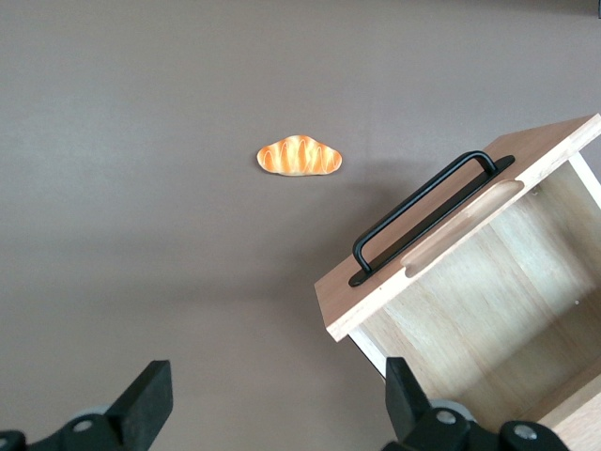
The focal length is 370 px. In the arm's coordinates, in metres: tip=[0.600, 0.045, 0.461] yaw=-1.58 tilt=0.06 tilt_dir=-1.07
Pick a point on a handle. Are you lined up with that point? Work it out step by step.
Handle: pixel (491, 168)
Spot straight below the gripper: (280, 225)
Error right in the image: about 0.209 m
Error up in the image: about 0.084 m
Image right, in the arm's axes = (cos(yaw), sin(yaw)) = (cos(-1.58), sin(-1.58)) = (-0.009, -1.000)
Image up, in the arm's axes = (-sin(yaw), cos(yaw)) = (1.000, -0.009)
Move = error right * image right + error up * image up = 0.209 * (-0.009, -1.000) + 0.084 * (1.000, -0.009) = (0.082, -0.210) m
New position = tip + move = (0.600, 0.045) + (0.082, -0.210) = (0.682, -0.165) m
Distance to move = sqrt(0.082^2 + (-0.210)^2) = 0.225 m
Lined up (within 0.02 m)? 0.225 >= 0.02, so no
